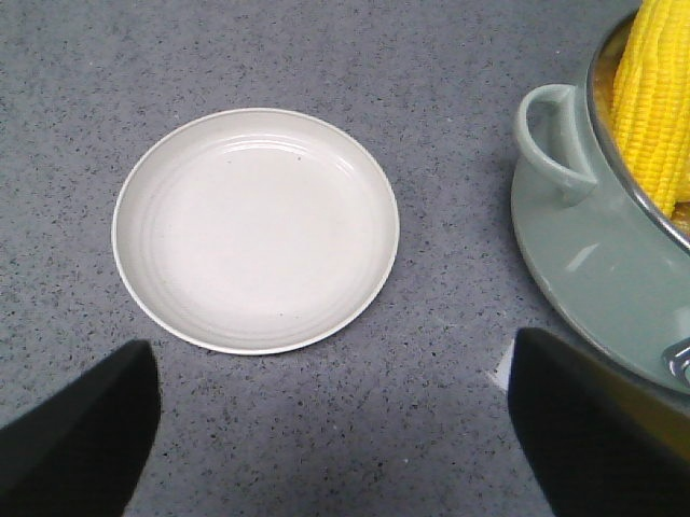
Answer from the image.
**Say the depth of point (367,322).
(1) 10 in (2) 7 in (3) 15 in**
(3) 15 in

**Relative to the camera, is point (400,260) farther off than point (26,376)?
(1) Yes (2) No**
(1) Yes

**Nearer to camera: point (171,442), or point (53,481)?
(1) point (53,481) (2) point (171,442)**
(1) point (53,481)

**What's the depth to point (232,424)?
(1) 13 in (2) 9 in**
(1) 13 in

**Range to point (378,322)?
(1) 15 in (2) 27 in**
(1) 15 in

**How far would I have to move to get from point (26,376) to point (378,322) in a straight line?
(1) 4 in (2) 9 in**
(2) 9 in

